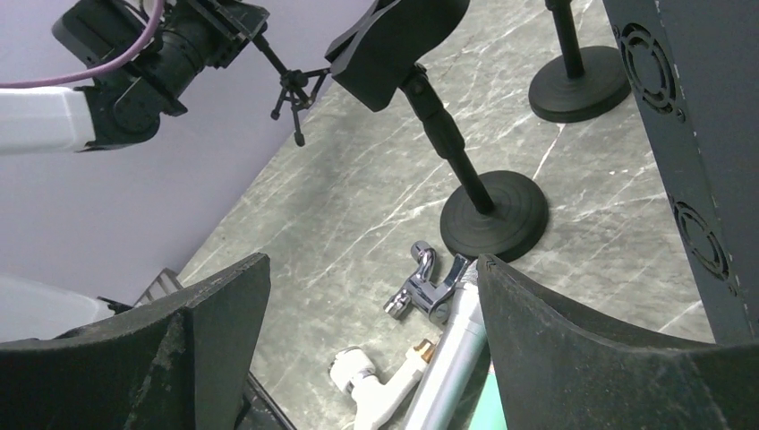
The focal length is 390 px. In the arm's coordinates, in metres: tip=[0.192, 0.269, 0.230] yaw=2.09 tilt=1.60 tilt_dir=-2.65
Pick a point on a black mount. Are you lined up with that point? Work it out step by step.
Black mount: at (581, 85)
Going straight down, the gripper lands at: (529, 408)
Error right in the image ≈ 0.139 m
Error up in the image ≈ 0.300 m
Image right, in the arm's axes = (cos(yaw), sin(yaw)) = (cos(2.09), sin(2.09)) = (-0.496, 0.868)
Image up, in the arm's axes = (-sin(yaw), cos(yaw)) = (-0.868, -0.496)
Move = error right * image right + error up * image up = 0.139 * (-0.496, 0.868) + 0.300 * (-0.868, -0.496) = (-0.329, -0.028) m
New position = tip + move = (0.192, 0.269) + (-0.329, -0.028) = (-0.137, 0.241) m
Length of the move = sqrt((-0.329)^2 + (-0.028)^2) = 0.330 m
Lined up (within 0.02 m)? 0.330 >= 0.02, so no
